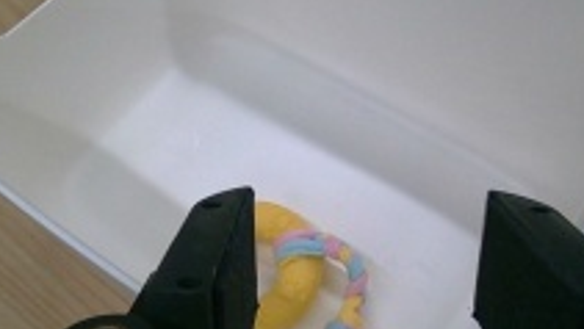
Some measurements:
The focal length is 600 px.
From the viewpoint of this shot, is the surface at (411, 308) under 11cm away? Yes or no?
no
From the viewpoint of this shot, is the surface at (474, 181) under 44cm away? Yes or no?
yes
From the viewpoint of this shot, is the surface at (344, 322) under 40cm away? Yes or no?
yes
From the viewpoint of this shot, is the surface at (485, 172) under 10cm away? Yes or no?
no
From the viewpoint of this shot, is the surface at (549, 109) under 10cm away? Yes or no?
no
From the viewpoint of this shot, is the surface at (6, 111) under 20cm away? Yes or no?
no
